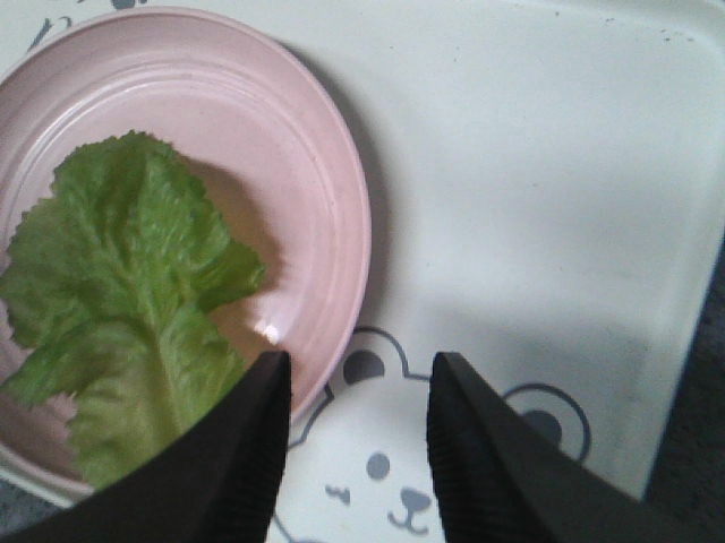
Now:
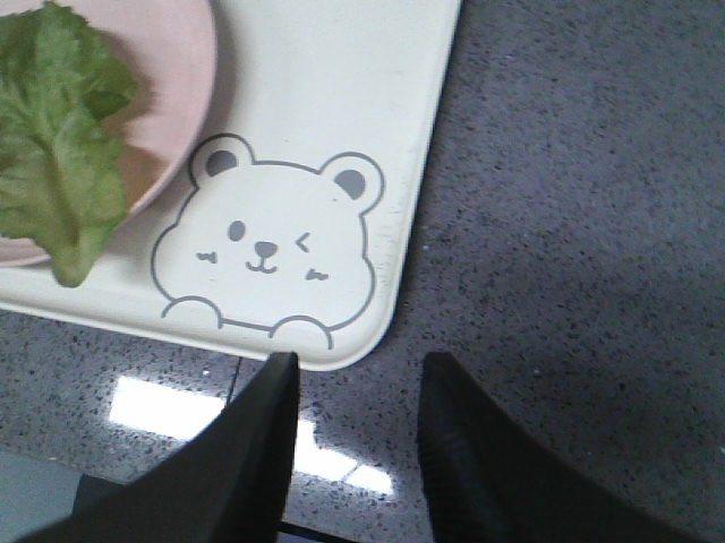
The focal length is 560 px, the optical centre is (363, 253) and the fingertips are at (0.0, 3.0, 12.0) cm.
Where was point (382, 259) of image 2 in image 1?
out of view
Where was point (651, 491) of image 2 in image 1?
out of view
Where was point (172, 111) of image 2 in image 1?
[306, 290]
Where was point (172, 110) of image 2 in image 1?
[306, 289]
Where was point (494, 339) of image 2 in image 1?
out of view
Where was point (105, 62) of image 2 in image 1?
[226, 249]
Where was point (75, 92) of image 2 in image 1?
[187, 279]
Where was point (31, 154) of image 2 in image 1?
[132, 354]
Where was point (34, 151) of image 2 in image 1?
[135, 347]
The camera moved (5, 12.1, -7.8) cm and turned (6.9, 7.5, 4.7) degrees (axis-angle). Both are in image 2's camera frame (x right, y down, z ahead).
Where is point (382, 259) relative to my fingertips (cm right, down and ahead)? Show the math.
Same point in image 1: out of view, so can't triangulate
Estimated depth ≈ 27.2 cm
Right of the camera = (x - centre x) · depth / focal length = (382 - 363) · 27.2 / 560 = 0.9 cm
Down from the camera = (y - centre y) · depth / focal length = (259 - 253) · 27.2 / 560 = 0.3 cm
Offset = (right, down, depth) - fingertips = (0.9, 0.3, 27.2) - (0.0, 3.0, 12.0) = (0.9, -2.7, 15.2) cm
Between the fingers? no
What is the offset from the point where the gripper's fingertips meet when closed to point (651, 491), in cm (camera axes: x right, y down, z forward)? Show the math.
Same point in image 1: out of view, so can't triangulate
Estimated depth ≈ 24.2 cm
Right of the camera ≈ 12.3 cm
Down from the camera ≈ 10.2 cm
Offset = (right, down, depth) - fingertips = (12.3, 10.2, 24.2) - (0.0, 3.0, 12.0) = (12.3, 7.2, 12.2) cm
Between the fingers? no
